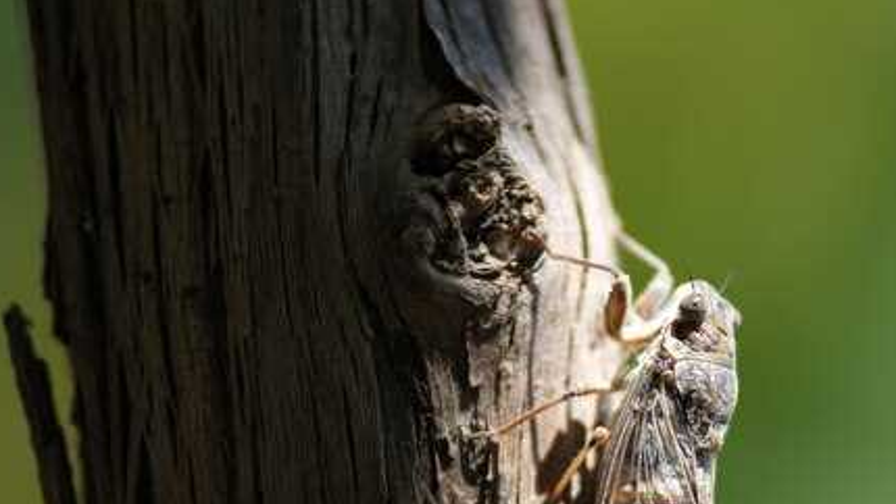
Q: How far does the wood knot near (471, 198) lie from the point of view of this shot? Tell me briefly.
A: 13.6 centimeters or so.
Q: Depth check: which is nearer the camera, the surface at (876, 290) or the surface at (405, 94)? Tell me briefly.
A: Should be the surface at (405, 94).
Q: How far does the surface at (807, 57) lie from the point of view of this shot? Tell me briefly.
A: I'd estimate 21.2 centimeters.
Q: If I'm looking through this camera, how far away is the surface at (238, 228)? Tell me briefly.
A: It's roughly 13.4 centimeters from the lens.
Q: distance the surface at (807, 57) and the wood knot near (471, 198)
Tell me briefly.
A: Just about 8.7 centimeters.
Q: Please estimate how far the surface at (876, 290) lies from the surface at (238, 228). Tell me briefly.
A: approx 9.6 centimeters
